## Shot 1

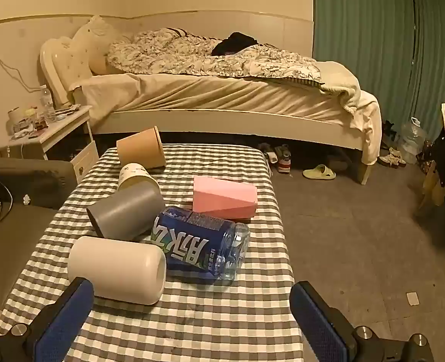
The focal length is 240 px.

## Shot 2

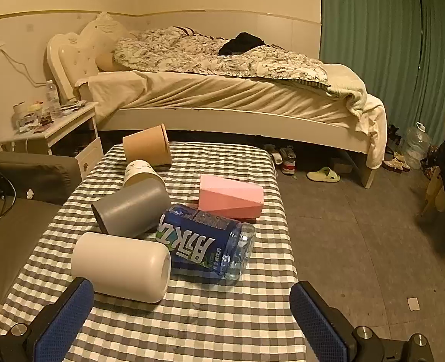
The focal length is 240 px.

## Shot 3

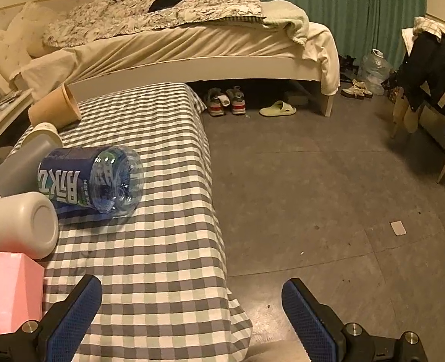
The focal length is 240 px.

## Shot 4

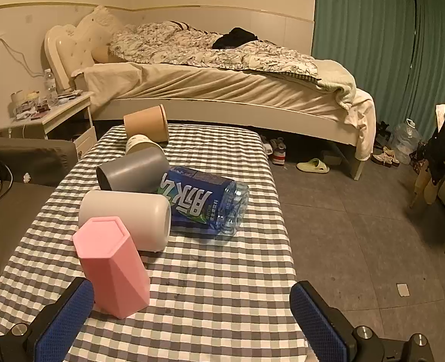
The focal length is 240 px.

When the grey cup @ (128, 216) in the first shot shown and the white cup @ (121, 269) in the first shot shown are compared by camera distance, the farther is the grey cup.
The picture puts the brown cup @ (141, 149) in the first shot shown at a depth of 437 millimetres.
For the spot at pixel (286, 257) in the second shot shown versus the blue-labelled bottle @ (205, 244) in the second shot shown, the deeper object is the spot at pixel (286, 257) in the second shot shown.
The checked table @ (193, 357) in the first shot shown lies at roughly 191 millimetres from the camera.
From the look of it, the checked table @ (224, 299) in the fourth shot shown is 233 millimetres from the camera.
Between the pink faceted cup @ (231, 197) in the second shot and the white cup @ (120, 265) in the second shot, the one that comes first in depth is the white cup.
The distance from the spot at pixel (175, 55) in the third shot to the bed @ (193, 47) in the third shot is 100 millimetres.
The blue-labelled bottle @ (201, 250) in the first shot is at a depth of 252 millimetres.
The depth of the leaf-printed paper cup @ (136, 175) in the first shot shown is 340 millimetres.
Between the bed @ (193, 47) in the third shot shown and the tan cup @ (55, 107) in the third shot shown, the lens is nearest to the tan cup.
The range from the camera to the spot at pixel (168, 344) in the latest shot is 183 millimetres.
